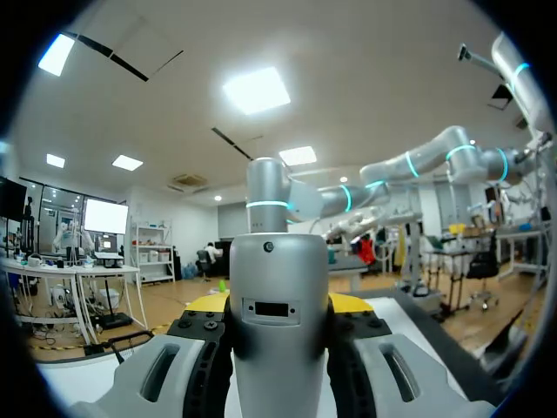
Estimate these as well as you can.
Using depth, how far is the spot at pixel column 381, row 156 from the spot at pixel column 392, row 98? Approx. 1.75 meters.
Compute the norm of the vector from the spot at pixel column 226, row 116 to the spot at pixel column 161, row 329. Approx. 2.81 meters.
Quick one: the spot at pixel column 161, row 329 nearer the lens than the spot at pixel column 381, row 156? Yes.
